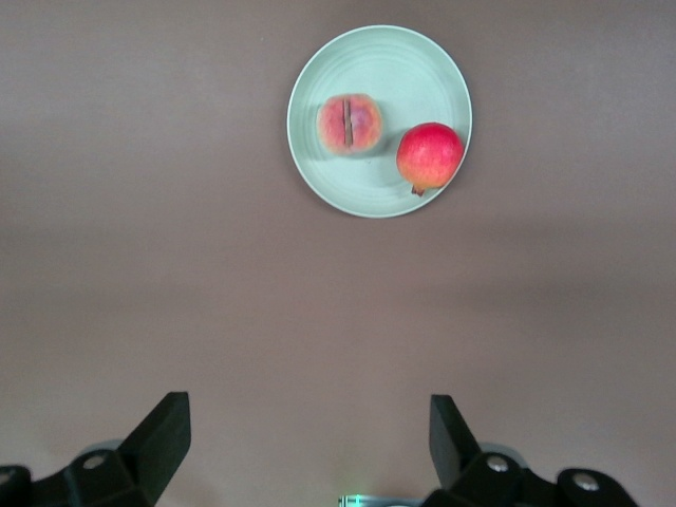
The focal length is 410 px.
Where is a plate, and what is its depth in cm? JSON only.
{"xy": [393, 63], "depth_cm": 50.0}
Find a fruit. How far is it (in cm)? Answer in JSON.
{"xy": [430, 152], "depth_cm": 46.1}
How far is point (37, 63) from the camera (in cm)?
53.1
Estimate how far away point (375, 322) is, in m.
0.59
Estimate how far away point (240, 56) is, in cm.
51.2
